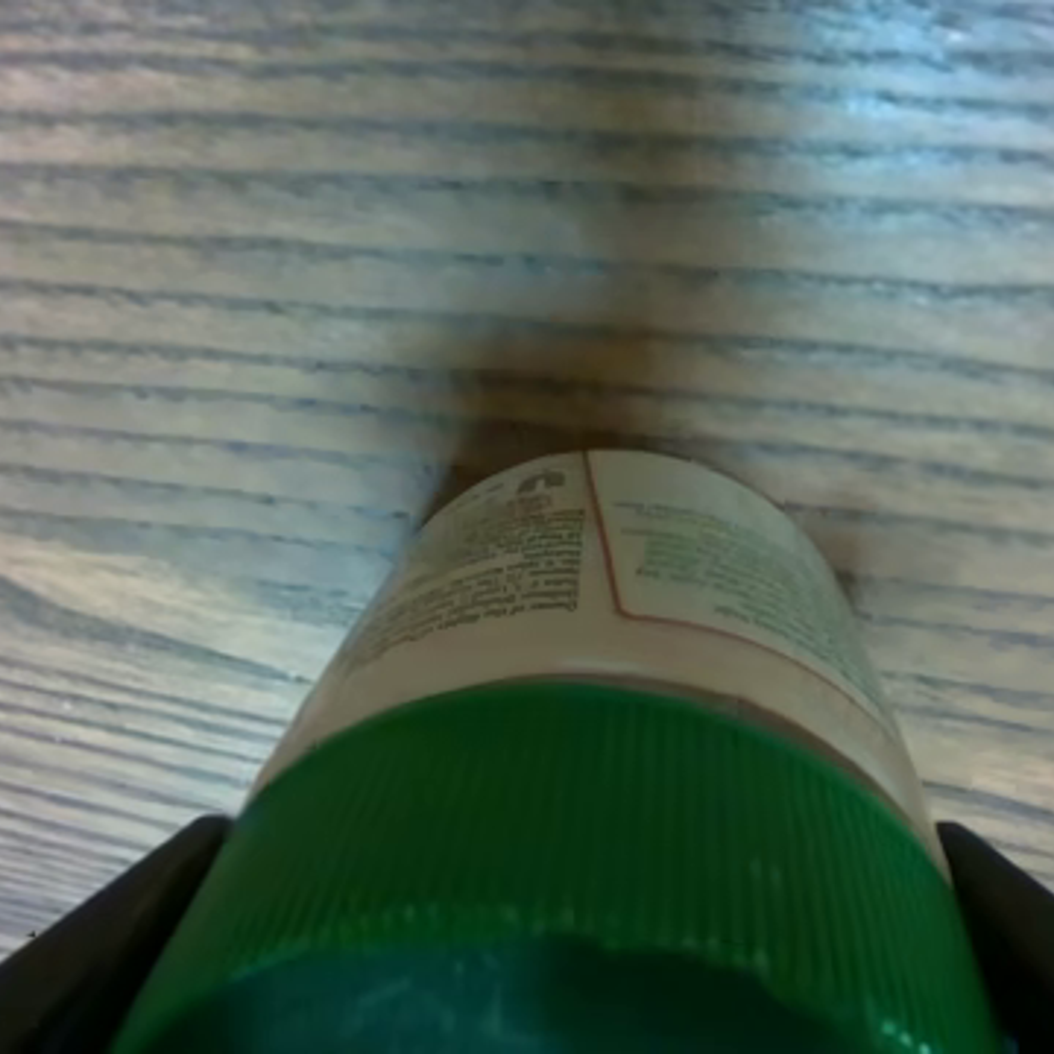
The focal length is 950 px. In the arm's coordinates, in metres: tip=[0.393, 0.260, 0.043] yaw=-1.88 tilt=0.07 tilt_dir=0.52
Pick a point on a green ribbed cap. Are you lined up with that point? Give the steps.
Green ribbed cap: at (572, 850)
Where the gripper would land: (607, 640)
Gap right in the image ~ 0.001 m
Gap up in the image ~ 0.026 m, ignoring height (the point only appears below the landing spot because of the viewpoint)
Image right, in the arm's axes = (cos(yaw), sin(yaw)) = (cos(-1.88), sin(-1.88)) = (-0.304, -0.953)
Image up, in the arm's axes = (-sin(yaw), cos(yaw)) = (0.953, -0.304)
Move = gap right * image right + gap up * image up = 0.001 * (-0.304, -0.953) + 0.026 * (0.953, -0.304) = (0.024, -0.009) m
Goal = tip + move = (0.393, 0.260) + (0.024, -0.009) = (0.417, 0.251) m
Distance to move = sqrt(0.024**2 + (-0.009)**2) = 0.026 m
Lined up (within 0.02 m)? 0.026 >= 0.02, so no
